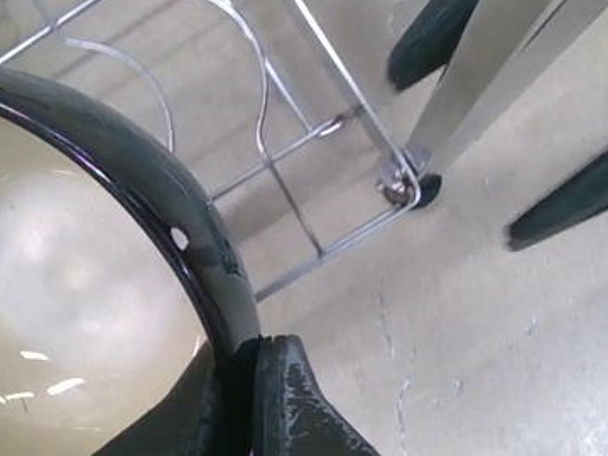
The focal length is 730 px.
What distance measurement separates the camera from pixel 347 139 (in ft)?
0.958

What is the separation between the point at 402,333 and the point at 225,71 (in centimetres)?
12.7

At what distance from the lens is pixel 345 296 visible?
0.951ft

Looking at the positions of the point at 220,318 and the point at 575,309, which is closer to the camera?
the point at 220,318

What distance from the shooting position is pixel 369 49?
293mm

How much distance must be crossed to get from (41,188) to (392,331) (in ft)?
0.567

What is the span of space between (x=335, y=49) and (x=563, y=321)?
0.141 meters

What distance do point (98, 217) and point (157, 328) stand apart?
0.027 meters

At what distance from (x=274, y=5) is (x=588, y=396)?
19.9cm

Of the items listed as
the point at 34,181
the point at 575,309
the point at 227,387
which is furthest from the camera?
the point at 575,309

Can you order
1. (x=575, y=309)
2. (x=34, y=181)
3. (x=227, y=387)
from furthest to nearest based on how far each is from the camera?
(x=575, y=309) → (x=34, y=181) → (x=227, y=387)

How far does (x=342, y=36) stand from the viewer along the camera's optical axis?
0.294 metres

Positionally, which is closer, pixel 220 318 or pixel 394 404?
pixel 220 318

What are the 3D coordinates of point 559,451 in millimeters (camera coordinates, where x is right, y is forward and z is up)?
(100, 284, -88)

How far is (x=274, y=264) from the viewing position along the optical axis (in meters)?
0.291

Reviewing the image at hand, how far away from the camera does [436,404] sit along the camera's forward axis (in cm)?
28.7

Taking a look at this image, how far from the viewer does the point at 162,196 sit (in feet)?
0.399

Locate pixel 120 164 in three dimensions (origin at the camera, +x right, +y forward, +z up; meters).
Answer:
(-0.030, 0.119, 0.010)

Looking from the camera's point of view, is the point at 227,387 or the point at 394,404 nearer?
the point at 227,387

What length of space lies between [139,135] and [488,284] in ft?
0.621

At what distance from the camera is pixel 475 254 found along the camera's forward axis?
0.945 feet

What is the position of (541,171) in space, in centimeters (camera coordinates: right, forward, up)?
(9.4, 28.8, 2.2)

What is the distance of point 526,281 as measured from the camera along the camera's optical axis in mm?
287
